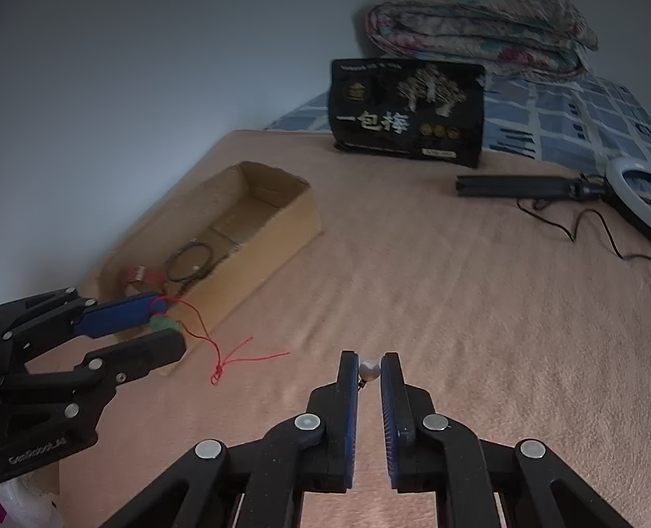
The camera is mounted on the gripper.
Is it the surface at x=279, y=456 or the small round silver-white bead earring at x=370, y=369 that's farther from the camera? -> the small round silver-white bead earring at x=370, y=369
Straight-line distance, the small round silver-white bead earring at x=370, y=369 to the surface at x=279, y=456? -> about 67mm
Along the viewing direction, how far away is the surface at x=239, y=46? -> about 594mm
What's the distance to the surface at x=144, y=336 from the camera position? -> about 133mm
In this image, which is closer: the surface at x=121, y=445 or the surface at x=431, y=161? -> the surface at x=121, y=445
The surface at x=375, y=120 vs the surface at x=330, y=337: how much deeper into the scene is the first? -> about 159mm
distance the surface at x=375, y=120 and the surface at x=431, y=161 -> about 104mm
